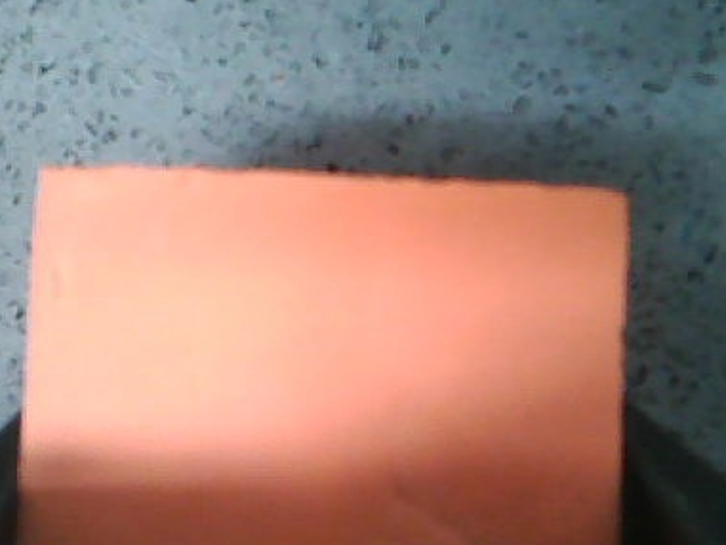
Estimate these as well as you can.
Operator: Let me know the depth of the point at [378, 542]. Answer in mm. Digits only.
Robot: 90
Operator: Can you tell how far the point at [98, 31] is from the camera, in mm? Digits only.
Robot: 155
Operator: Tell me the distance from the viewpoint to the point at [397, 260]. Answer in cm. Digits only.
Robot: 9.2
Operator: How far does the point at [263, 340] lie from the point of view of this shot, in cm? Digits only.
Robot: 9.1
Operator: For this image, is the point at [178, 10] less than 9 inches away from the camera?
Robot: yes
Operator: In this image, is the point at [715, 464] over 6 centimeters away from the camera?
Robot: yes
